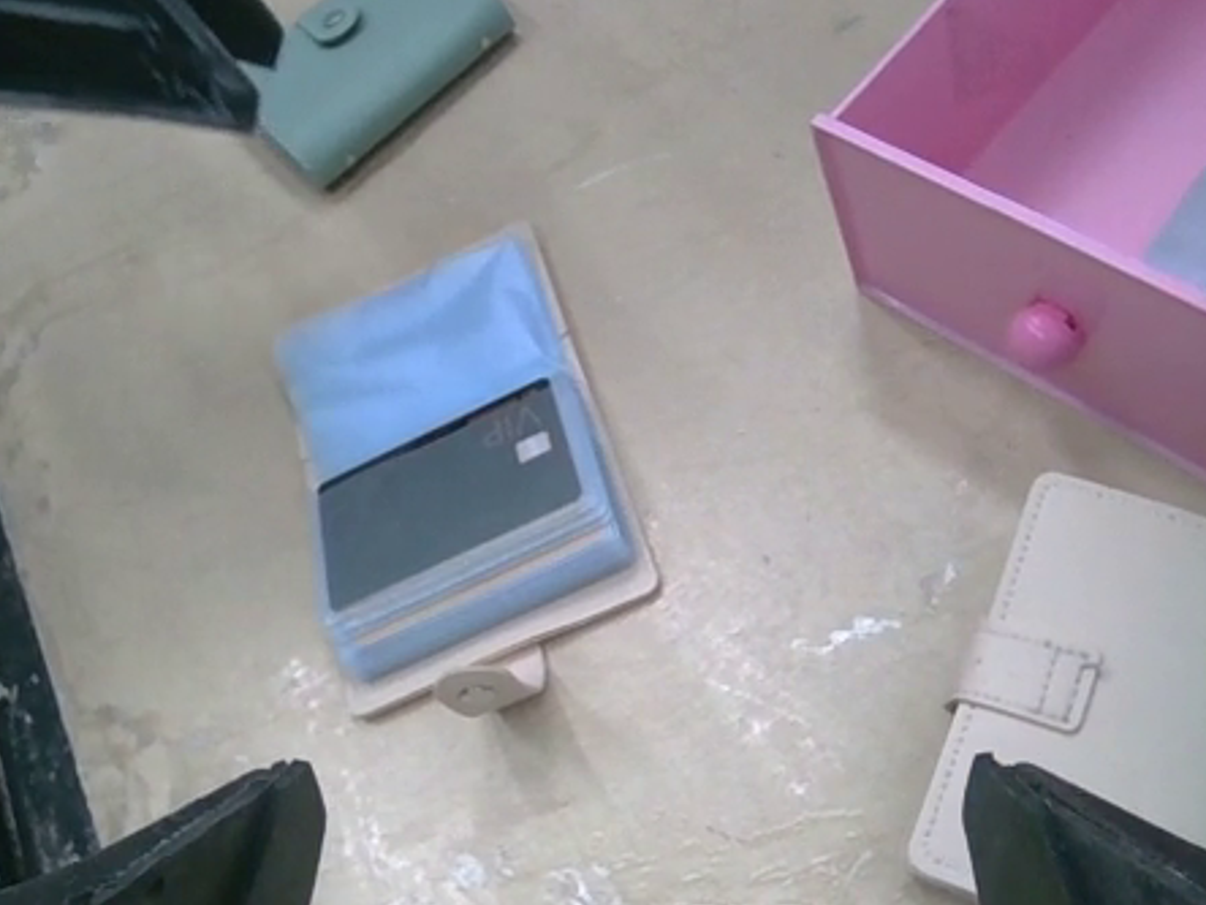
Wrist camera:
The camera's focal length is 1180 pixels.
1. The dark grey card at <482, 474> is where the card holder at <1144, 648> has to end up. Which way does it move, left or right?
Left.
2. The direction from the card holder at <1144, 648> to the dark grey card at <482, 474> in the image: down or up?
Up.
